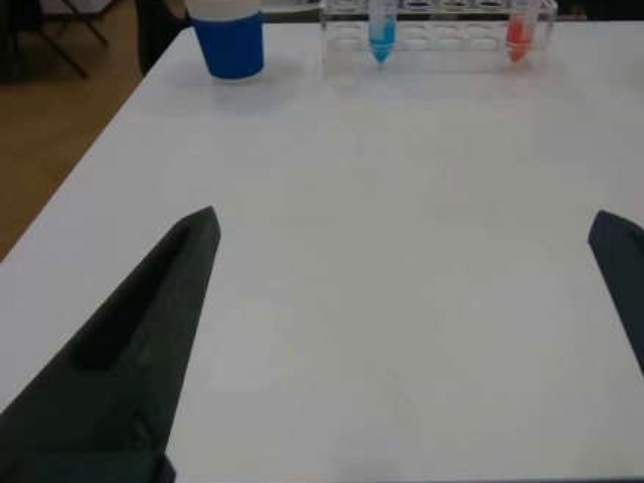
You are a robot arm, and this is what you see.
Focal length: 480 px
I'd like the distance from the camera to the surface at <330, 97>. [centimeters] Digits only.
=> 47.8
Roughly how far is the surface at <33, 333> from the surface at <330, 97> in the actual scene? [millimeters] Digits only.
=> 326
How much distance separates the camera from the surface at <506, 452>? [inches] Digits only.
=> 8.4
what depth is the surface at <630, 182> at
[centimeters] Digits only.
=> 35.1
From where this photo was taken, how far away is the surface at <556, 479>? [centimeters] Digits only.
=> 20.3
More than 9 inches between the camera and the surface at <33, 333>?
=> Yes.
